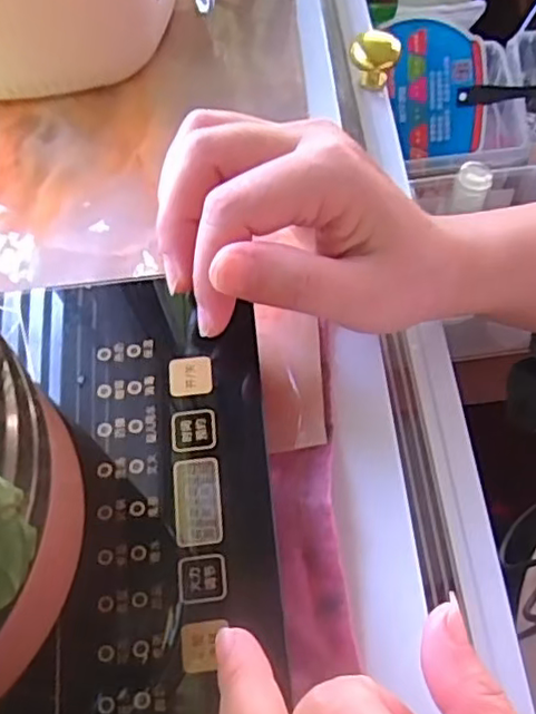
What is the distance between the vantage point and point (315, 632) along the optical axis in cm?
22.4

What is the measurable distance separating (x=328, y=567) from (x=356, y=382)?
0.258 feet

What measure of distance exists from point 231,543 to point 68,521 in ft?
0.175

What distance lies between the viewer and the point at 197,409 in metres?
0.238

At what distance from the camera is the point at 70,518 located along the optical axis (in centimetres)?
21.9

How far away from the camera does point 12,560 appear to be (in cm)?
16.9

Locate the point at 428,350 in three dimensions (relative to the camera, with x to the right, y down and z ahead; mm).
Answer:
(72, -1, 300)

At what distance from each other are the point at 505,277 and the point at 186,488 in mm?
158

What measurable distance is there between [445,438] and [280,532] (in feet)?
0.308

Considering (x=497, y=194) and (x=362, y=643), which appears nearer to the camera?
(x=362, y=643)

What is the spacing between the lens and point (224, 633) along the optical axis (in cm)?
18.3

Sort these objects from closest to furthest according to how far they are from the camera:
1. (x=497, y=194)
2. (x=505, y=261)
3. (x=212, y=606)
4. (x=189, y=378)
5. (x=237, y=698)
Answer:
(x=237, y=698) < (x=212, y=606) < (x=189, y=378) < (x=505, y=261) < (x=497, y=194)

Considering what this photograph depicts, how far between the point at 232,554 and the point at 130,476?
0.044 metres

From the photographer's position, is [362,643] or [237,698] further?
[362,643]

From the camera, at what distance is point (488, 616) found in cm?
25.3

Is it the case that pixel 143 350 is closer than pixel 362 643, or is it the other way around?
pixel 362 643

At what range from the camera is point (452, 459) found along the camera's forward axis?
11.27 inches

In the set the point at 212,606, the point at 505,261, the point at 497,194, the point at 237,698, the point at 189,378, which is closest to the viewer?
the point at 237,698

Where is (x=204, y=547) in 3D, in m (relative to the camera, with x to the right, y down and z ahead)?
(-0.020, 0.063, 0.214)

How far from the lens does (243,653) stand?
173mm

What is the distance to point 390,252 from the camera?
0.229m

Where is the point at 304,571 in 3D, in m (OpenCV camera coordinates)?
(0.013, 0.078, 0.231)

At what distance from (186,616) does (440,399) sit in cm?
15.2
